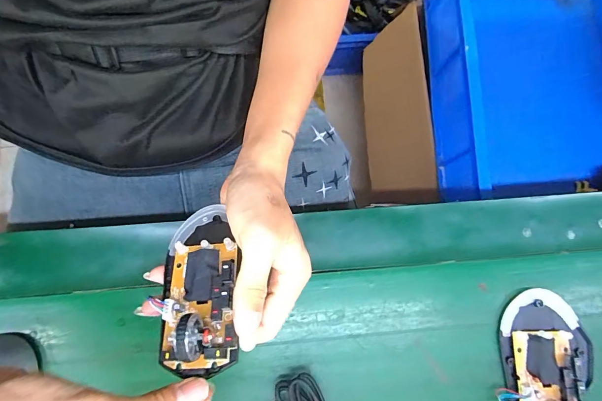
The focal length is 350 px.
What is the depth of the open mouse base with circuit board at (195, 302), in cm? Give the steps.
Opposite edges: (212, 204), (207, 379)
True span ~ 11.4 cm
Apparent span = sqrt((212 - 207)**2 + (379 - 204)**2) = 175 px
Depth = focal length * true span / apparent span = 350 * 11.4 / 175 = 22.8 cm
